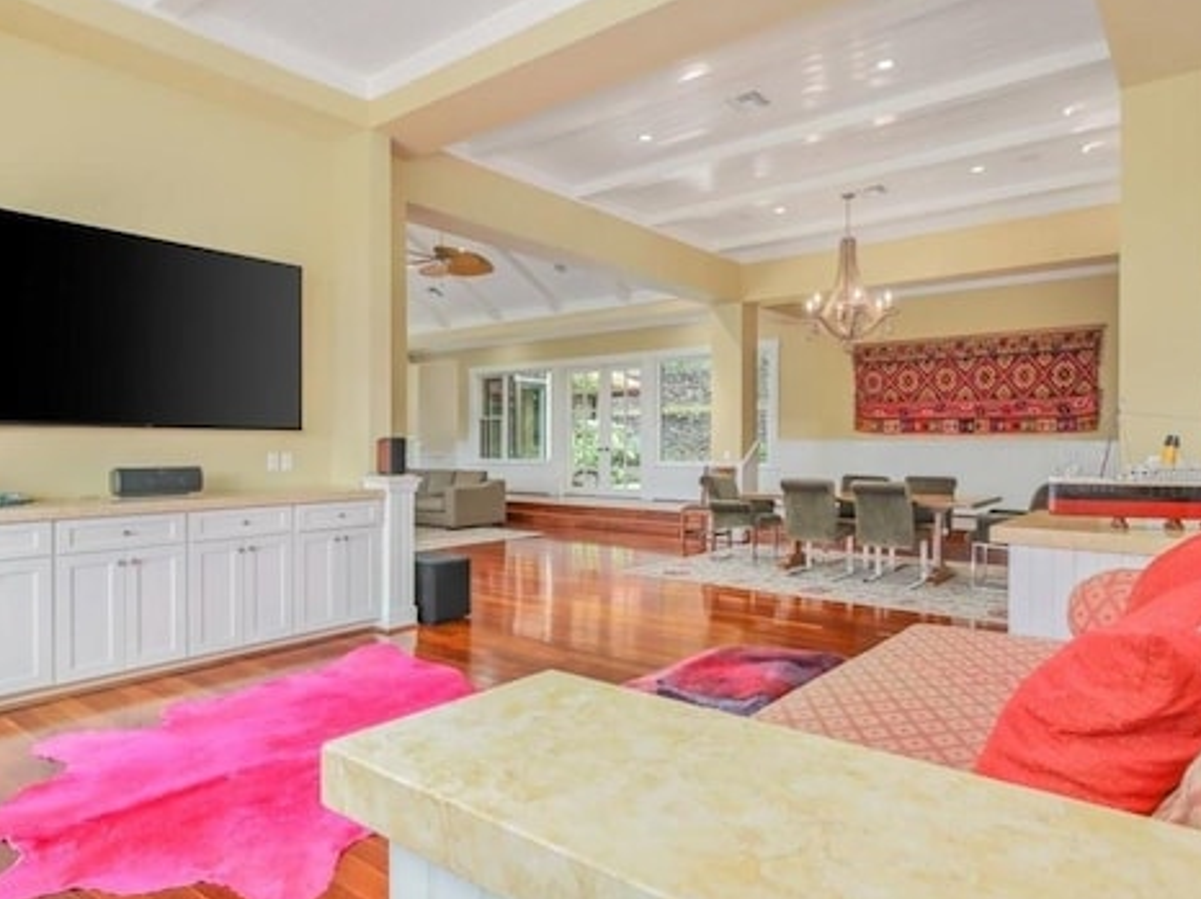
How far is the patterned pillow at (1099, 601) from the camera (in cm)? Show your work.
Opposite edges: (1068, 603), (1140, 575)
Physical span ≈ 20.8 cm
Span in the image = √((1140 − 1068)² + (603 − 575)²) = 77 px
Focal length ≈ 790 px
Distance = focal length × physical span ÷ span in the image = 790 × 20.8 ÷ 77 = 213.4 cm
